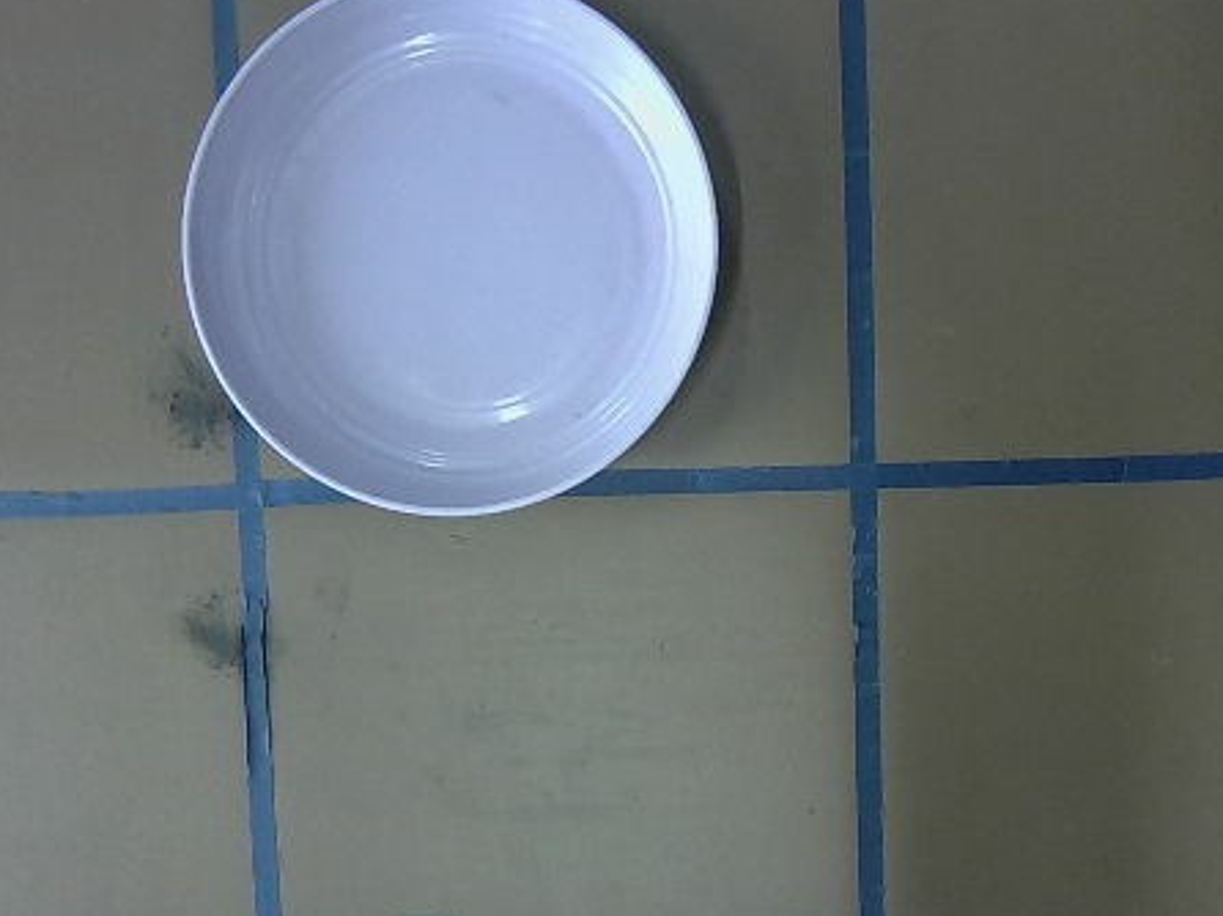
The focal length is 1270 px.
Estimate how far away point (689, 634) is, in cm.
49.1
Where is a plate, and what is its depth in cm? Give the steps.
Pixel: (451, 218)
Edge pixels: (185, 241), (717, 241)
Apparent span = 717 - 185 = 532 px
True span ≈ 19.7 cm
Depth = focal length * true span / apparent span = 1270 * 19.7 / 532 = 47.0 cm
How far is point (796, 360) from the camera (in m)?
0.482
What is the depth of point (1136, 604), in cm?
48.0
